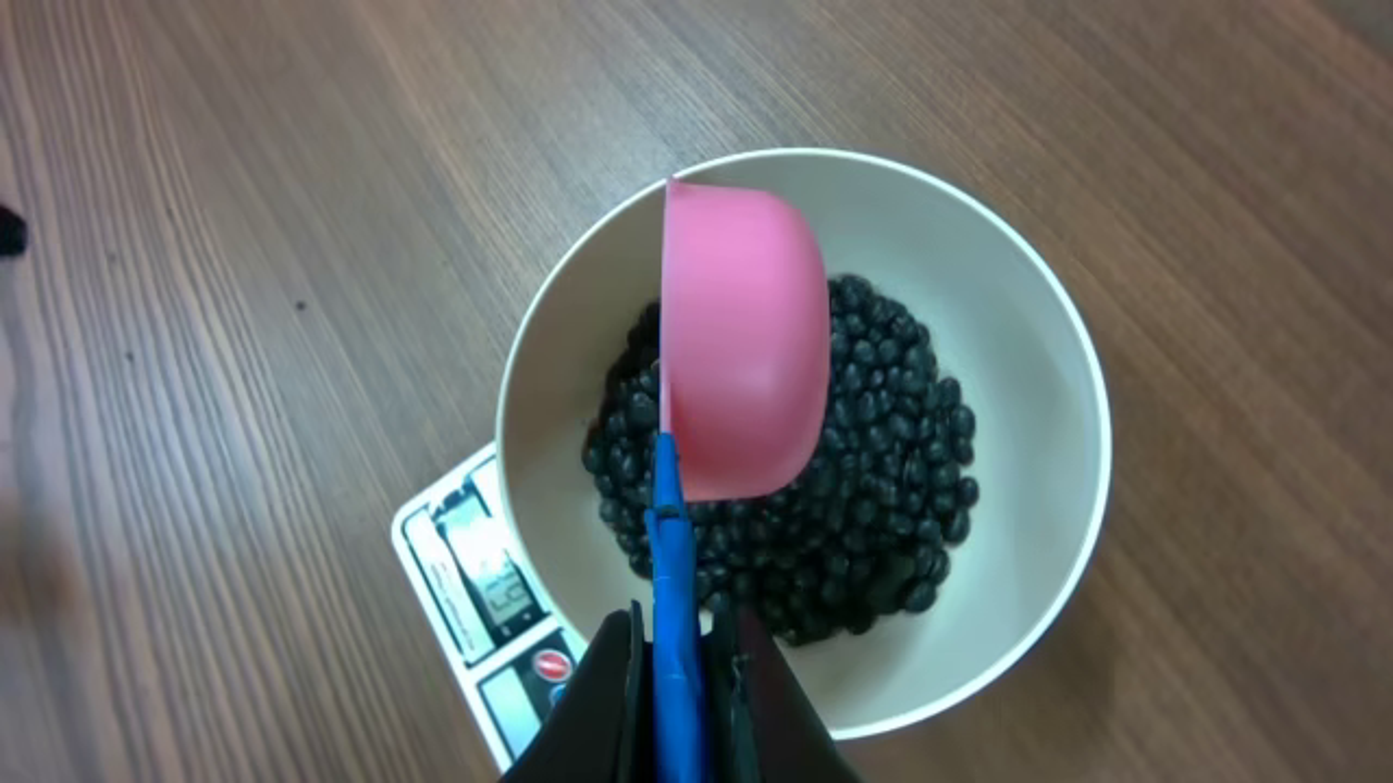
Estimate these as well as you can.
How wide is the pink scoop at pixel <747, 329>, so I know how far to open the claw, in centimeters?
about 3.3 cm
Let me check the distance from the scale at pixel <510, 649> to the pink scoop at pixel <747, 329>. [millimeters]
about 193 mm
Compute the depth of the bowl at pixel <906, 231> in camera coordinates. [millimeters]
about 227 mm
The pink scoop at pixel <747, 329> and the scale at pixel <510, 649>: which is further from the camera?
the scale
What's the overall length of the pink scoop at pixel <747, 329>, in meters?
about 0.065 m
